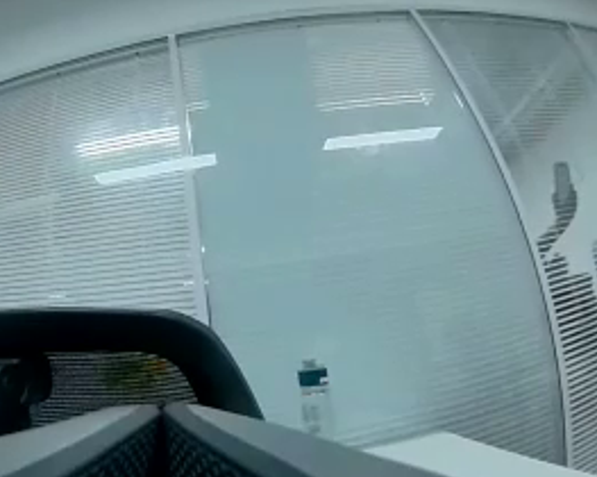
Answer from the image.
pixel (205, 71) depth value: 1203 millimetres.
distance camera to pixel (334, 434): 872 millimetres.
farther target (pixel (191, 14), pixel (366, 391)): Pixel (191, 14).
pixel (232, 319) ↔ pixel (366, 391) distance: 415 millimetres.
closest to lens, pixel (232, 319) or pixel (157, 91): Pixel (232, 319).
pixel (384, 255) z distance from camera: 1059 millimetres.
